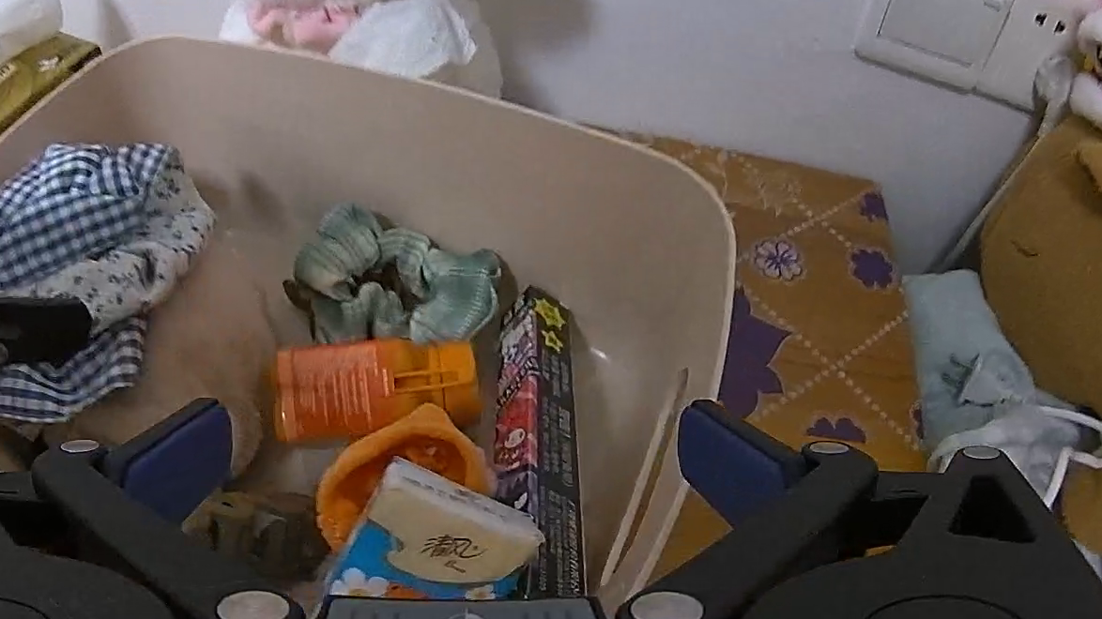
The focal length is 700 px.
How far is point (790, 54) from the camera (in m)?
0.374
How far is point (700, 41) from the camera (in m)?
0.386
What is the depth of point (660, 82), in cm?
41.4
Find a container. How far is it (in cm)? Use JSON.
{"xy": [591, 218], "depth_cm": 28.2}
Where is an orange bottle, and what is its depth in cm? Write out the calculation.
Location: (336, 387)
Endpoints: (277, 397), (475, 376)
Span in the image = √((475 − 277)² + (397 − 376)²) = 199 px
True span ≈ 7.7 cm
Distance = focal length × true span ÷ span in the image = 700 × 7.7 ÷ 199 = 27.1 cm
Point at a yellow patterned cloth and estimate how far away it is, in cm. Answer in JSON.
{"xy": [821, 345], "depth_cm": 33.3}
